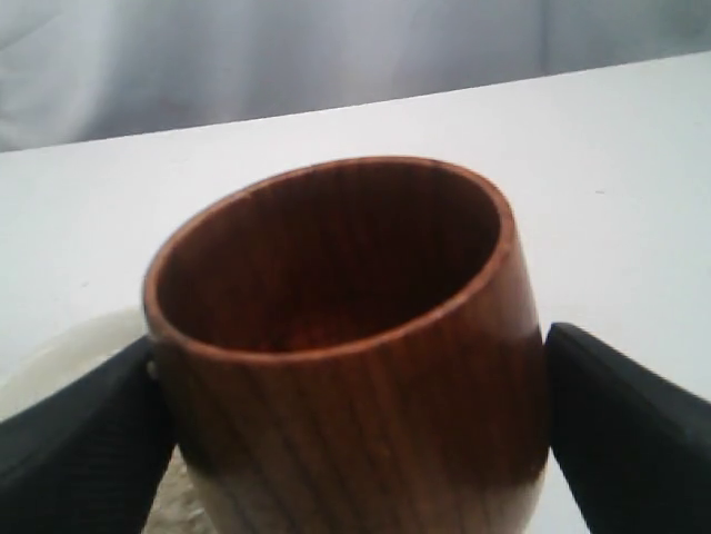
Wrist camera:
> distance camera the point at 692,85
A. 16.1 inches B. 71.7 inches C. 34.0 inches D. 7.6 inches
A
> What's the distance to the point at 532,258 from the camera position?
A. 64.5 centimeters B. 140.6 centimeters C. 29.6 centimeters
C
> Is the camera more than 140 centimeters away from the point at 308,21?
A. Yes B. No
B
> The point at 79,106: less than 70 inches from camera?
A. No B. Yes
B
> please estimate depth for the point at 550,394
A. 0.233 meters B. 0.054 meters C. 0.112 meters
C
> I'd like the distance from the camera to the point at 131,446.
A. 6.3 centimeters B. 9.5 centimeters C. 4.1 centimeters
B
